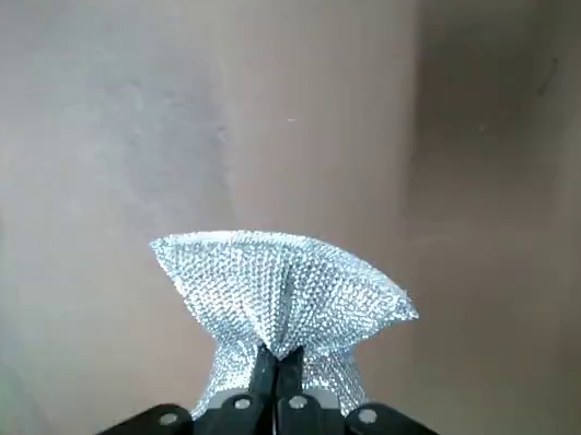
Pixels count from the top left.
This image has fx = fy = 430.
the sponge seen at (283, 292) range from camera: 14.4cm
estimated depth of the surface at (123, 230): 32.8cm
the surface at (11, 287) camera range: 38.5cm
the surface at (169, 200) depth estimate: 30.6cm
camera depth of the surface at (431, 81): 23.3cm
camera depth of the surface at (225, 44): 24.1cm
